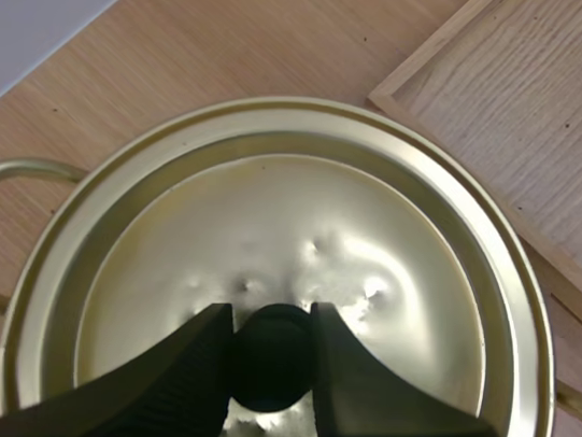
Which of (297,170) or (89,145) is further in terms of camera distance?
(89,145)

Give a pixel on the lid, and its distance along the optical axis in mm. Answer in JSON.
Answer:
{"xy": [289, 219], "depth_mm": 142}

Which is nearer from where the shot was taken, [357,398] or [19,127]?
[357,398]

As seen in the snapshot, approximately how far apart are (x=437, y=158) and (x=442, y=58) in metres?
0.100

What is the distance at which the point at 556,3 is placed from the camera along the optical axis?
0.214 m

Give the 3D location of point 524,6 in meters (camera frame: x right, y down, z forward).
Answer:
(0.126, -0.114, 0.215)

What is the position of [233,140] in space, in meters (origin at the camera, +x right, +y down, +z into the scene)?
(-0.019, -0.026, 0.143)

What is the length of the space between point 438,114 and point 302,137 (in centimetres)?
9.9

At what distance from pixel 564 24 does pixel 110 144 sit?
0.818ft

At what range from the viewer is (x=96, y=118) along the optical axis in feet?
0.744

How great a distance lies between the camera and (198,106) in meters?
0.225

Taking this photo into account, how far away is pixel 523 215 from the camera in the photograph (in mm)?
196

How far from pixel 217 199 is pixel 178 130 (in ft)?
0.087

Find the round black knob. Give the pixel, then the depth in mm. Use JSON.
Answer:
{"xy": [272, 366], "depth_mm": 116}

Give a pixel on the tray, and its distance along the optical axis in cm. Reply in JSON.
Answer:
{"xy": [525, 100], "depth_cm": 20.6}

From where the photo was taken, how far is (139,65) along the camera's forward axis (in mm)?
231

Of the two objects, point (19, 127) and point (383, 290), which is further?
point (19, 127)

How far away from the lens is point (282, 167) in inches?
5.72

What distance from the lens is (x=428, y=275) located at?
0.444ft

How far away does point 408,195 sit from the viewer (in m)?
0.141
